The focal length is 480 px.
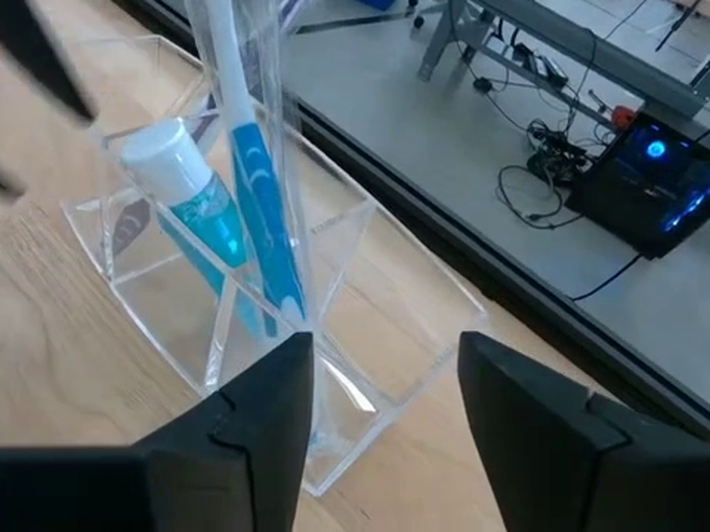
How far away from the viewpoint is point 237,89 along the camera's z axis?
0.108m

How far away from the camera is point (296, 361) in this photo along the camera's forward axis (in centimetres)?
8.7

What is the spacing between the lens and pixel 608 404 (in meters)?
0.072

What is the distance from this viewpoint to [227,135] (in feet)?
0.375

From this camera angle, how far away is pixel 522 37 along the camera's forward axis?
2662 millimetres

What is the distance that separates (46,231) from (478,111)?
99.20 inches

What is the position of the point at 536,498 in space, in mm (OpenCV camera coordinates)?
(28, 36, 74)

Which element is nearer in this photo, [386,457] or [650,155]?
[386,457]

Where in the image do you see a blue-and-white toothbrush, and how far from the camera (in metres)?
(252,164), 0.116 metres

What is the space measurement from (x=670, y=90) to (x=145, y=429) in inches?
93.49

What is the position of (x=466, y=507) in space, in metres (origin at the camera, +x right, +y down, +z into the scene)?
(0.045, 0.098, 0.195)

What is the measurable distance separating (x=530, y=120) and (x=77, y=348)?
2771mm

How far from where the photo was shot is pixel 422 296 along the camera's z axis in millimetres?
264

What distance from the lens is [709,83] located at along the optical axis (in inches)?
76.91

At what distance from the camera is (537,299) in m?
0.268

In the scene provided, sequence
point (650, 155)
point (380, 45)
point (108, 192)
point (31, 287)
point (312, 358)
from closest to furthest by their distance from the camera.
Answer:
1. point (312, 358)
2. point (31, 287)
3. point (108, 192)
4. point (650, 155)
5. point (380, 45)

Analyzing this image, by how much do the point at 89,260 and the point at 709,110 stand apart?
259.0cm

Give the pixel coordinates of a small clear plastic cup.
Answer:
(261, 302)

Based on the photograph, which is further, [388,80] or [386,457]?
[388,80]
